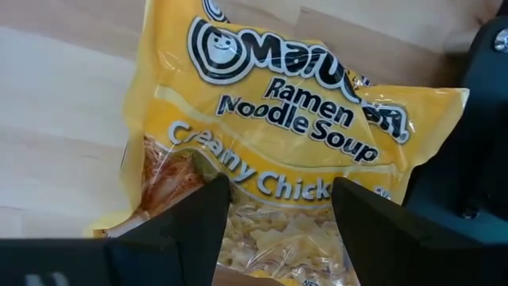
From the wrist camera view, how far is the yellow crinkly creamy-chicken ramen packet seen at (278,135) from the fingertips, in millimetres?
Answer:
25
